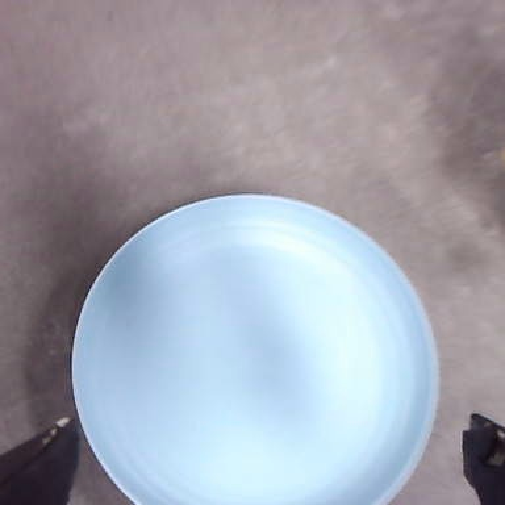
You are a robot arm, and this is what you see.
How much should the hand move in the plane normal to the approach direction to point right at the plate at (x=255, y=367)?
Left by 0.010 m / down by 0.078 m
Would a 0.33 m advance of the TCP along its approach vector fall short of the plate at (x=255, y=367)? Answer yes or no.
No
